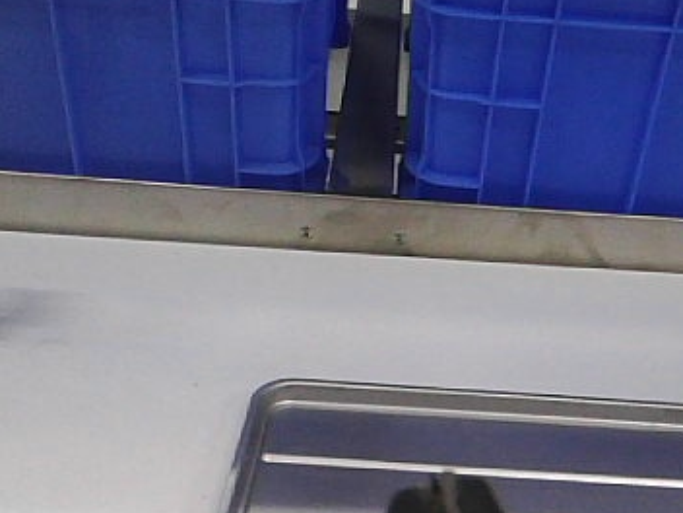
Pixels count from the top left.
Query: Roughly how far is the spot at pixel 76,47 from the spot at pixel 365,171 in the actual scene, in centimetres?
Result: 18.0
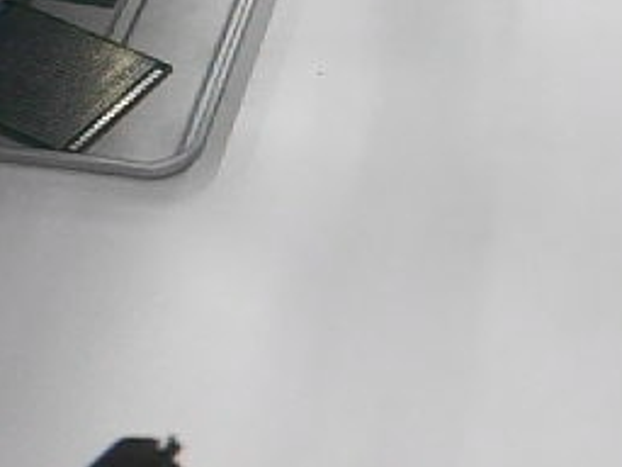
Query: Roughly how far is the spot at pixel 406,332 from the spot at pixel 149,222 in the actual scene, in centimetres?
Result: 9.9
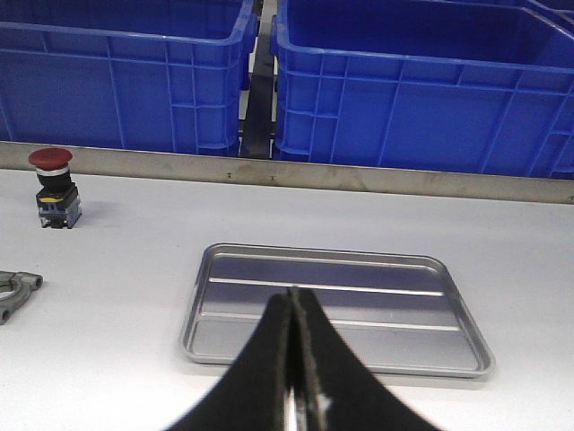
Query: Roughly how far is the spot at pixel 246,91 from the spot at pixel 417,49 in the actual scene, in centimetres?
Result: 31.7
